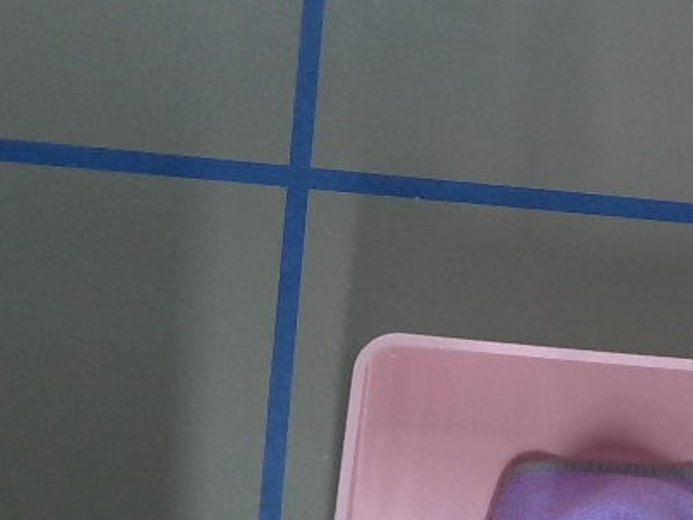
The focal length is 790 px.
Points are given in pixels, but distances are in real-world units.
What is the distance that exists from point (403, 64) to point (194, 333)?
0.530ft

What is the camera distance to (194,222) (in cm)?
37.8

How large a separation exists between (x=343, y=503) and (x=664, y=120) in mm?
247

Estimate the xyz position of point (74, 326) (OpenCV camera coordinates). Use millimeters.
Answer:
(-124, 31, 375)

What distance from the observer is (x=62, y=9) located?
1.245ft

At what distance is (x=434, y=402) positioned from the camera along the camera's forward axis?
0.374 metres

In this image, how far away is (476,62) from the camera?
0.383 m

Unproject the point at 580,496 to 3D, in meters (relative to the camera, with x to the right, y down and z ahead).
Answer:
(0.105, 0.107, 0.348)

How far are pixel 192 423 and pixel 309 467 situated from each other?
0.191ft

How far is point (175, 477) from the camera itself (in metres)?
0.374

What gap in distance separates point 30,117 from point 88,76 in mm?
32

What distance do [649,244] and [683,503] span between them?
12.4 cm

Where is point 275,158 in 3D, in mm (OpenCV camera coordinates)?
(-33, -48, 380)

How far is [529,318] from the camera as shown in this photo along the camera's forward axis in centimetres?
38.0

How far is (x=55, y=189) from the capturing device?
377 millimetres

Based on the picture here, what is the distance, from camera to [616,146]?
384 millimetres

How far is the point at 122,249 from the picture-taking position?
377 millimetres

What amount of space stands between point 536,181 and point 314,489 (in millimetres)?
183
